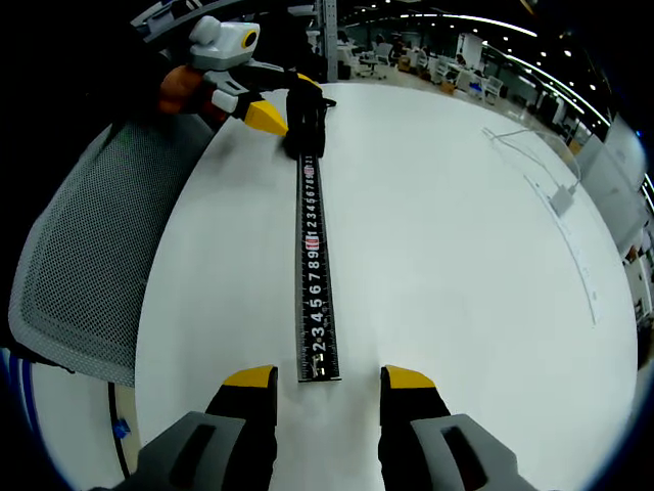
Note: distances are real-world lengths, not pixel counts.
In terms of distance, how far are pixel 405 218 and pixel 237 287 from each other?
0.527 feet

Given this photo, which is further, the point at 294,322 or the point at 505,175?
the point at 505,175

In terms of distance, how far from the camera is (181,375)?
12.5cm

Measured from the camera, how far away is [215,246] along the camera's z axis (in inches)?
7.25

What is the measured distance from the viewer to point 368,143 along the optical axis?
258mm

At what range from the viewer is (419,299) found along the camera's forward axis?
15.4cm

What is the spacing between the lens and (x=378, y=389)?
0.404 feet

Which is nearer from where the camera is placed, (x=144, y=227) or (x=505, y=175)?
(x=144, y=227)

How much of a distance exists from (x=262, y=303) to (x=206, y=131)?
1.263ft

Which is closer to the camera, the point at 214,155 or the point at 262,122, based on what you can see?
the point at 262,122

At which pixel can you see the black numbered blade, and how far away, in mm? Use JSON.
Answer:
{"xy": [314, 256], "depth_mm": 164}

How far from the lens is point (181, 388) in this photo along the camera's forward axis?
119 mm

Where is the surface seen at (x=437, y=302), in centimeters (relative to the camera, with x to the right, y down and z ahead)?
(8.5, 3.2, 15.1)

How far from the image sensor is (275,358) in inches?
5.35

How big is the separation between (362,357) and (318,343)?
0.033 m

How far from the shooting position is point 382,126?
0.286 metres

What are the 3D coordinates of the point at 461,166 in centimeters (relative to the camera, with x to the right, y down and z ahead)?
(18.4, -13.1, 23.8)

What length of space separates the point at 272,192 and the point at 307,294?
125 millimetres
